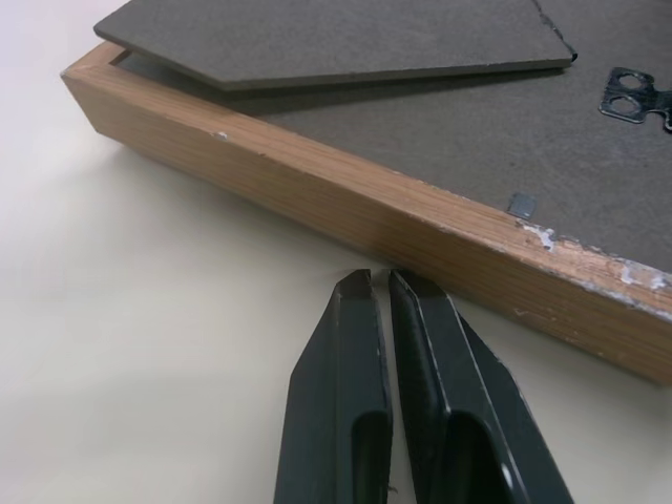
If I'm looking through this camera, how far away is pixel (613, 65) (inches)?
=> Roughly 4.4 in from the viewpoint.
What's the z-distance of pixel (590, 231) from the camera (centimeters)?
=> Somewhere near 8.7 cm.
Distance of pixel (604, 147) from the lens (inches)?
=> Pixel (604, 147) sits about 3.9 in away.
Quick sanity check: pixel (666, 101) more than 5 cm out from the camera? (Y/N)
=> Y
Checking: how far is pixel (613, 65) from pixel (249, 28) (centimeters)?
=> Approximately 9.8 cm.
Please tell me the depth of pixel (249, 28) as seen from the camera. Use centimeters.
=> The depth is 9.8 cm.
